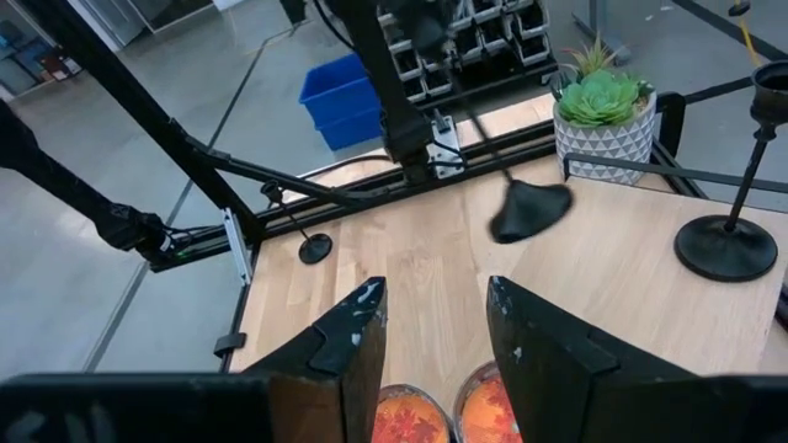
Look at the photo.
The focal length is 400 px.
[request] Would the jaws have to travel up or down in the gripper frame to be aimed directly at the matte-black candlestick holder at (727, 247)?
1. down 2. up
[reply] 1
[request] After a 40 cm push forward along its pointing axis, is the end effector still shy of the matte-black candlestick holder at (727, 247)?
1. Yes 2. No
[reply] 2
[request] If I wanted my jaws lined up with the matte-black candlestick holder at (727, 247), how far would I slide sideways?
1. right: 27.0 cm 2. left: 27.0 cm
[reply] 1
